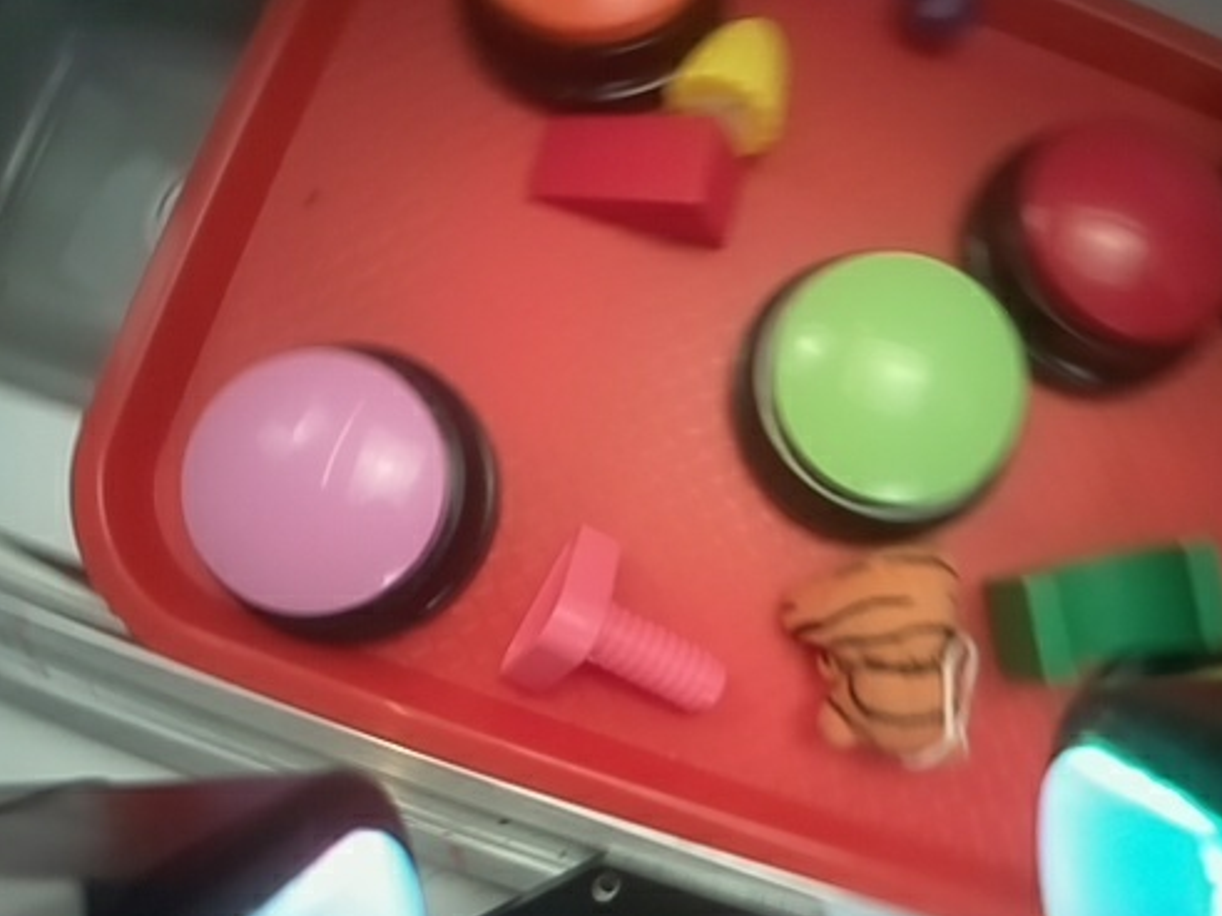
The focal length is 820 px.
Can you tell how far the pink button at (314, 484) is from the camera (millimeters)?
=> 202 millimeters.
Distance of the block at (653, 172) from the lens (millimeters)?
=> It's about 236 millimeters away.
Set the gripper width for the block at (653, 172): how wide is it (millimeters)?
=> About 33 millimeters across.
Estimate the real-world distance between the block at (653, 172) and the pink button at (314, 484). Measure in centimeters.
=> 12.7 centimeters or so.
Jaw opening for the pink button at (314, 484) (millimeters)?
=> Somewhere near 68 millimeters.
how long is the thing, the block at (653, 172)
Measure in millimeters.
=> 62 millimeters.
